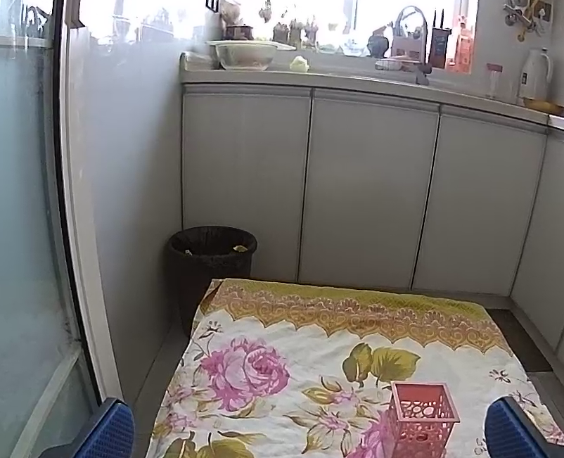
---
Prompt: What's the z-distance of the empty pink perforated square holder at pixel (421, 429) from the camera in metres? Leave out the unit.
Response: 0.454

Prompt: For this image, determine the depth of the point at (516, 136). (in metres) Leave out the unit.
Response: 1.269

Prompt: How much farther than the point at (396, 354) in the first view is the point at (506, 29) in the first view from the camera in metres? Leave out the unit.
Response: 0.885

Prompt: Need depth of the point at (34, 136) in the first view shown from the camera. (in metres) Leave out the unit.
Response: 0.391

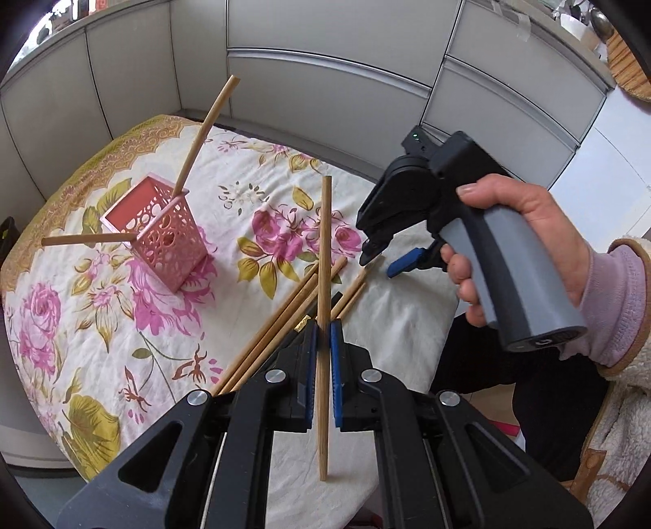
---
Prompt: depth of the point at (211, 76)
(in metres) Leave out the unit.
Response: 0.731

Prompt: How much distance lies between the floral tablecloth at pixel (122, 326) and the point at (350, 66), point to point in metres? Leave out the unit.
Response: 0.769

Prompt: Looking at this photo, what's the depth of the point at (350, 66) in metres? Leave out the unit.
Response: 0.537

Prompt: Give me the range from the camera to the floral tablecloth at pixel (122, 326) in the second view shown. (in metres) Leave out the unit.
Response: 0.216

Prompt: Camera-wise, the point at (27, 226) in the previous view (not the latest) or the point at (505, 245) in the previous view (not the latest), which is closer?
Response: point at (27, 226) in the previous view (not the latest)

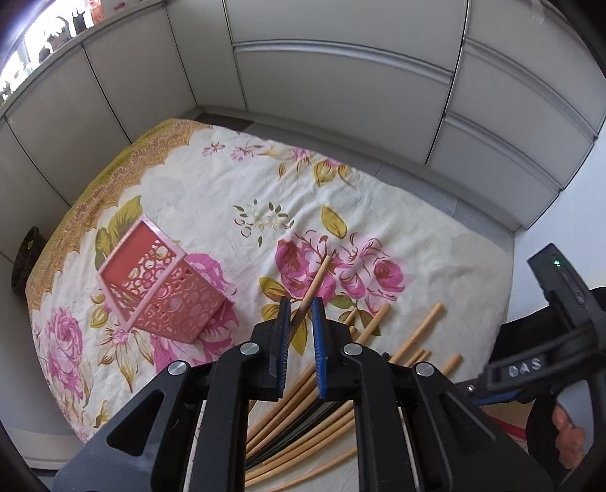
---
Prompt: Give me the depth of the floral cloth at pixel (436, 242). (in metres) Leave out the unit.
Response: 0.245

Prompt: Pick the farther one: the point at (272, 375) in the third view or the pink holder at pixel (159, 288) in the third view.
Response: pink holder at pixel (159, 288) in the third view

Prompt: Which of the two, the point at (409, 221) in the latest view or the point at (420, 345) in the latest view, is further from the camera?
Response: point at (409, 221) in the latest view

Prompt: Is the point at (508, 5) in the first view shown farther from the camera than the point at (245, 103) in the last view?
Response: Yes.

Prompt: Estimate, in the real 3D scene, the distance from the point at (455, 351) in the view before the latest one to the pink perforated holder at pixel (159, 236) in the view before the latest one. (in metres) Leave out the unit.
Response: 0.465

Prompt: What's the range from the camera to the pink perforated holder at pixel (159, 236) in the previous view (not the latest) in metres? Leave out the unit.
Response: 0.191

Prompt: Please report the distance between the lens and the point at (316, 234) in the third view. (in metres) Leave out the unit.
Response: 0.266

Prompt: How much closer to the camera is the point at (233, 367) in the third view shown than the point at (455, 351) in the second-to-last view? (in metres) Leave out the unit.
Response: 0.321

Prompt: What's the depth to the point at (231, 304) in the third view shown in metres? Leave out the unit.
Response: 0.233

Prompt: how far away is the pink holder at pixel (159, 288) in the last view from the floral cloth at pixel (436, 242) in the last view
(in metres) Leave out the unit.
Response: 0.282

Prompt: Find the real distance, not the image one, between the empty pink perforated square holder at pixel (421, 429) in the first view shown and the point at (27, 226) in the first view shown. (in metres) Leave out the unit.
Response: 0.496

